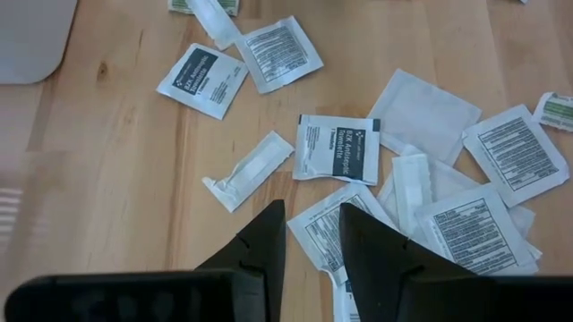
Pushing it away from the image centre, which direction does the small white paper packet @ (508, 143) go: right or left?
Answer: right
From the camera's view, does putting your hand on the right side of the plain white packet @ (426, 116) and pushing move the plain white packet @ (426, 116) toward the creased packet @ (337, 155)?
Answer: yes
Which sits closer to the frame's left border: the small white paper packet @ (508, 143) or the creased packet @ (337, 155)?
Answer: the creased packet
